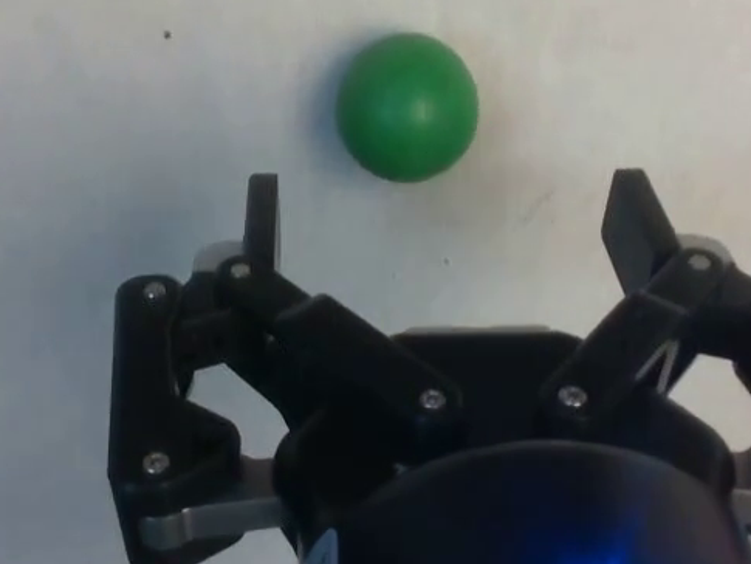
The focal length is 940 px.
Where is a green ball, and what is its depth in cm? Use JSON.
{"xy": [409, 107], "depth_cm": 27.0}
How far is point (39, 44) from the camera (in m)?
0.30
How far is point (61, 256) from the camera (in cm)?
34.4
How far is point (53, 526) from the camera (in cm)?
43.0
